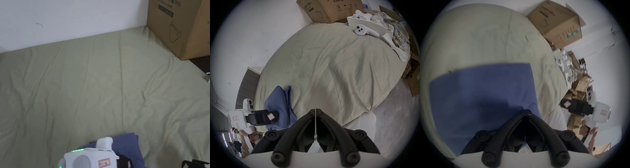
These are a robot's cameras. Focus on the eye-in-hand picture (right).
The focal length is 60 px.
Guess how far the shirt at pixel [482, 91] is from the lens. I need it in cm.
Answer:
10.5 cm
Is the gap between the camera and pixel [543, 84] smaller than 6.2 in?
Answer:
No
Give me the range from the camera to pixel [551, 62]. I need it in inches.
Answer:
14.3 in
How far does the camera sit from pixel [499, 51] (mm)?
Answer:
152 mm
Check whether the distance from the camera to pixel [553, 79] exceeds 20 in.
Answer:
No
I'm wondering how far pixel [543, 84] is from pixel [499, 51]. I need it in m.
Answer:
0.194 m
